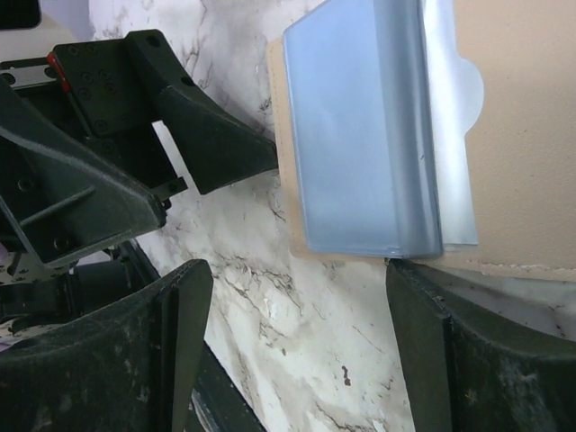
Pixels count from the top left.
Prompt: Estimate the camera's range to the credit cards at pixel [364, 135].
A) 0.31 metres B) 0.14 metres
Response: B

Prompt: Where along the depth axis is the spot at pixel [307, 323], counting from the camera?
A) 0.20 metres B) 0.45 metres
Response: A

Prompt: Now determine: the spot at pixel [256, 301] or the spot at pixel [213, 328], which is farther from the camera?
A) the spot at pixel [256, 301] B) the spot at pixel [213, 328]
Response: B

